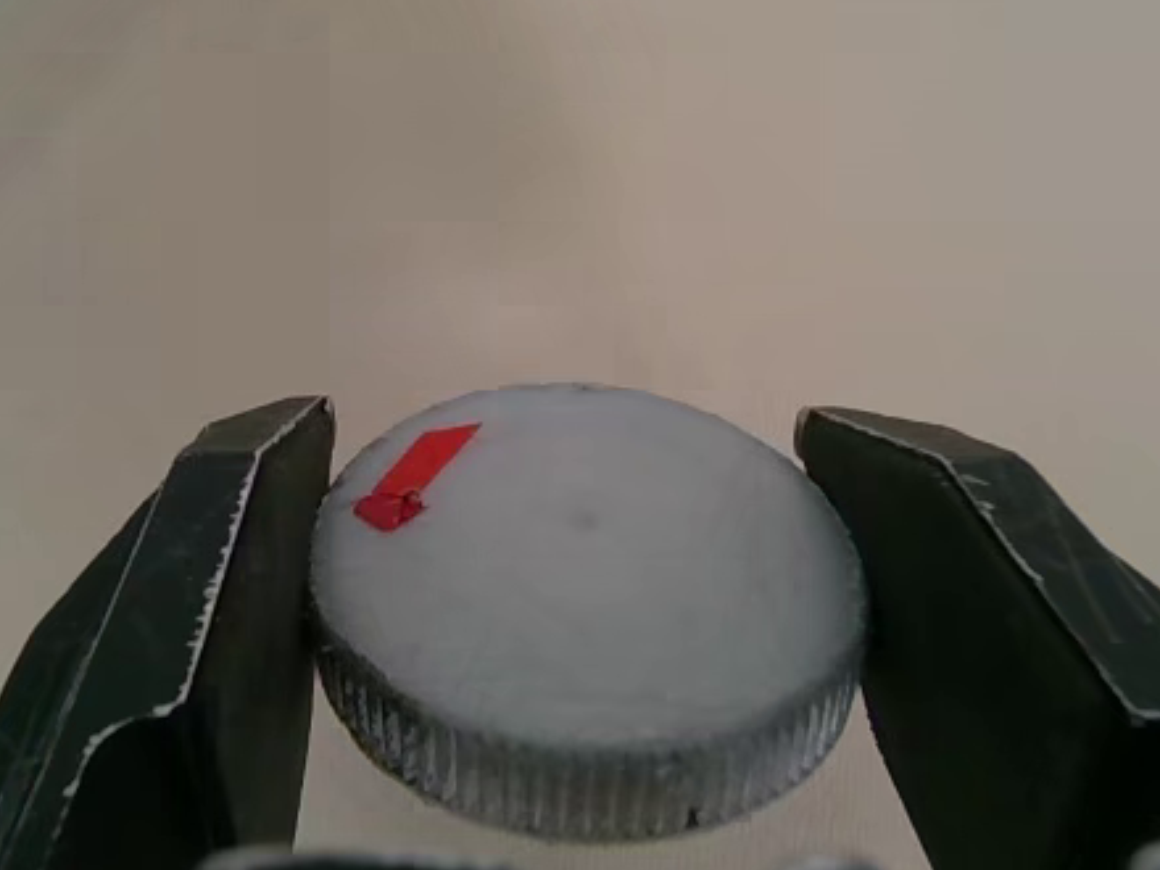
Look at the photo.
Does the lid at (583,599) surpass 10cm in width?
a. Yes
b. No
b.
